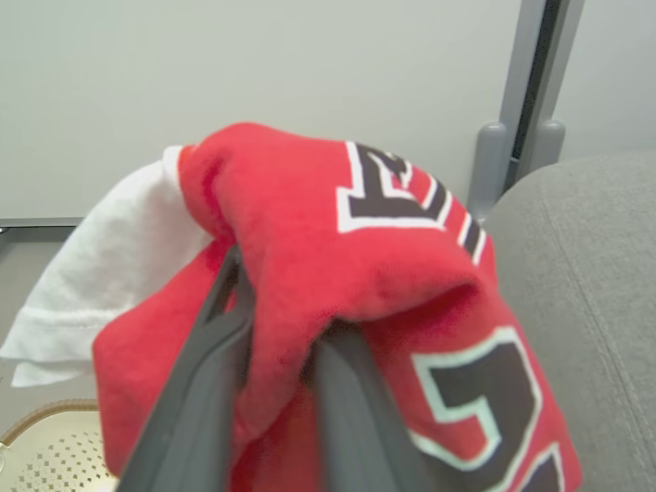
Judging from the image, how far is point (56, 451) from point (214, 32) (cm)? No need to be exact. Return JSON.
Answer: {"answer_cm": 56}
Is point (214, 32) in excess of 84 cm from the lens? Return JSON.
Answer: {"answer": false}
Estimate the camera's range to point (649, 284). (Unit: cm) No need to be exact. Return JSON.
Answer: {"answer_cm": 29}
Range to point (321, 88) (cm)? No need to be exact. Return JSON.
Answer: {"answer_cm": 66}
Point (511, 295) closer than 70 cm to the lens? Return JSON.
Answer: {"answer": true}
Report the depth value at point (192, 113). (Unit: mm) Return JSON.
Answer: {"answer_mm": 687}
